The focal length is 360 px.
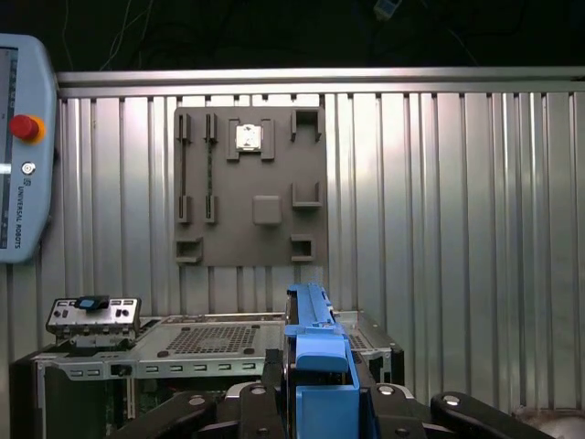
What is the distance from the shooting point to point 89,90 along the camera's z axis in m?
0.493

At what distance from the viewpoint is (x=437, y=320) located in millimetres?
501

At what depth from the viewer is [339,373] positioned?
121 millimetres

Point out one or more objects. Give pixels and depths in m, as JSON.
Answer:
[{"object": "teach pendant", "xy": [23, 147], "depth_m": 0.457}, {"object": "grey fixture plate", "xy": [251, 187], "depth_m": 0.489}]

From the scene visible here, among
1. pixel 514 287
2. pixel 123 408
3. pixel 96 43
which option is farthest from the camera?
pixel 96 43

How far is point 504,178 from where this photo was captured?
0.507 metres

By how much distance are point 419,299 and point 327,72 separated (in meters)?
0.340

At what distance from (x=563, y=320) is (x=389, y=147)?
13.68 inches

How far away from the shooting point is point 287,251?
492 mm

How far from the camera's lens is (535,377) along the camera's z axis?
1.653 ft

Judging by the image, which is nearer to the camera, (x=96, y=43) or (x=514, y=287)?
(x=514, y=287)

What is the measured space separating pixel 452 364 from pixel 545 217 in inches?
9.71

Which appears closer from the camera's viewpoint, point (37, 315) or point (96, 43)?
point (37, 315)

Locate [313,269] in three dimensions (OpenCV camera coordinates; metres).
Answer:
(0.028, 0.062, 0.498)

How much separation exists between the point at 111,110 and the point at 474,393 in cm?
64.0

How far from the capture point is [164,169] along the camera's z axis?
19.49 inches

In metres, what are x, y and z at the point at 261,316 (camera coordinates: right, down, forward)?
(-0.040, 0.121, 0.471)

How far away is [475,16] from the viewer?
1.329 meters
